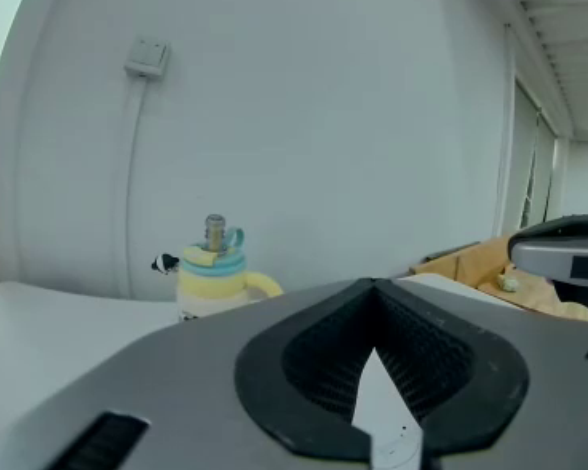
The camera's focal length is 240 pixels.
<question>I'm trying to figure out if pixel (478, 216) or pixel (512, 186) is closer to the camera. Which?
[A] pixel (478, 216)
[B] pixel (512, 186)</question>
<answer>[A] pixel (478, 216)</answer>
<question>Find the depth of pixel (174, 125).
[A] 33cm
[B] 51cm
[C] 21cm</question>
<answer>[B] 51cm</answer>
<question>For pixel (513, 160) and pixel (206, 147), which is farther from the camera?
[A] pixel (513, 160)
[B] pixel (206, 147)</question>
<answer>[A] pixel (513, 160)</answer>
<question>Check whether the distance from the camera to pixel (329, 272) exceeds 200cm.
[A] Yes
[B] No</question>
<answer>[B] No</answer>
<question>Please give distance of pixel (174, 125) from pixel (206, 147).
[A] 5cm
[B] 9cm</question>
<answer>[B] 9cm</answer>
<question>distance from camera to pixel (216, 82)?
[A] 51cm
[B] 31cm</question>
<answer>[A] 51cm</answer>
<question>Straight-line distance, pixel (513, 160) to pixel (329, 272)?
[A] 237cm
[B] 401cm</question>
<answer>[A] 237cm</answer>
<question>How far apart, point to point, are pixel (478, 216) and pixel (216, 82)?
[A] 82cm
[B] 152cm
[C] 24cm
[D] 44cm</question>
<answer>[B] 152cm</answer>
